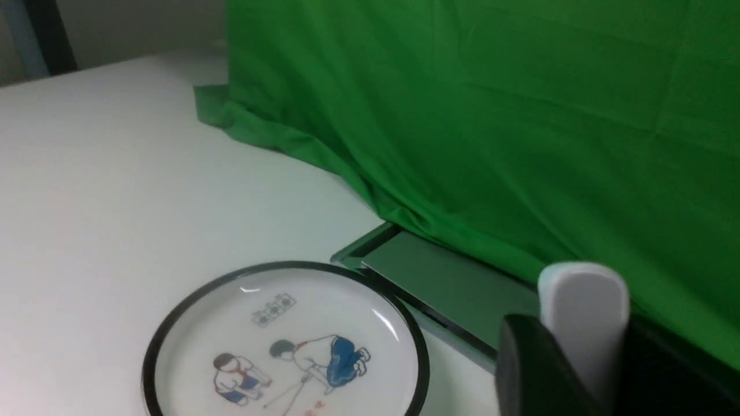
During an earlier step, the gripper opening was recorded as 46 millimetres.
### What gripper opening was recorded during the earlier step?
The recorded gripper opening was 46 millimetres.

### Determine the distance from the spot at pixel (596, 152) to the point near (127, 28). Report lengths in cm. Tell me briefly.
About 125.2 cm, straight-line.

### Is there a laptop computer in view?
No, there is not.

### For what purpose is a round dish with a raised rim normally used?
Holding or serving food.

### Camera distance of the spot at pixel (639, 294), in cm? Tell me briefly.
I'd say 42.2 cm.

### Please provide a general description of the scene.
A round, dark-rimmed dish decorated with two illustrated figures rests on a white surface beside a flat green object. A large green cloth hangs behind them. A dark gripper with a pale, rounded tip is visible at the lower right.

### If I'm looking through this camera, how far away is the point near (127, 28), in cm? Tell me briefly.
It's 129.0 cm away.

